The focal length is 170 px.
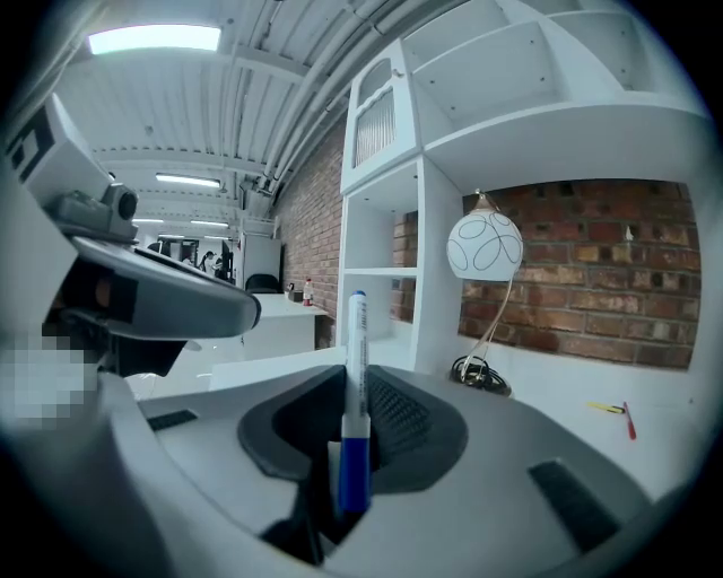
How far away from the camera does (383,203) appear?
53.4 centimetres

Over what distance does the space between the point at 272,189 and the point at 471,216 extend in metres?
3.27

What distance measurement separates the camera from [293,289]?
1.95m

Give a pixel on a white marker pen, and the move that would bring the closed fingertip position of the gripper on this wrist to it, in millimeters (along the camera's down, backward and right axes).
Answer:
(357, 384), offset (16, 1, 5)

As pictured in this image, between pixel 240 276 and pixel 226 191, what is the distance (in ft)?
7.49

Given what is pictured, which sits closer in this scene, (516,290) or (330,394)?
(330,394)

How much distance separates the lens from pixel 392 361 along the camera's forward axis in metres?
0.43

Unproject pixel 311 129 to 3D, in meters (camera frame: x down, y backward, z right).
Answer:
(-1.570, -1.365, -0.503)

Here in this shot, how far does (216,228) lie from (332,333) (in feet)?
14.15

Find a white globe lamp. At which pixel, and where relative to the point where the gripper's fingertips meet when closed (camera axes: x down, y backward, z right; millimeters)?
[485, 246], offset (-105, -106, 188)

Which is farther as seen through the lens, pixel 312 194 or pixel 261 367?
pixel 312 194

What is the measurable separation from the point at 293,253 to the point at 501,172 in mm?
2082

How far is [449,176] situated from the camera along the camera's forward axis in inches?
14.32

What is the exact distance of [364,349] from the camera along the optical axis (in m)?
0.12

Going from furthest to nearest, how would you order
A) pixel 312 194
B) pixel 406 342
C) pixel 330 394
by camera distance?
pixel 312 194 > pixel 406 342 > pixel 330 394

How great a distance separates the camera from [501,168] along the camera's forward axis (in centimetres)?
28.0

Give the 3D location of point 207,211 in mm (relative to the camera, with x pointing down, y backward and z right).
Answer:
(-1720, -3149, -3727)

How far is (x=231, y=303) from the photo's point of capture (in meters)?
0.07

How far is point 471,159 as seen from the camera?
0.28 meters
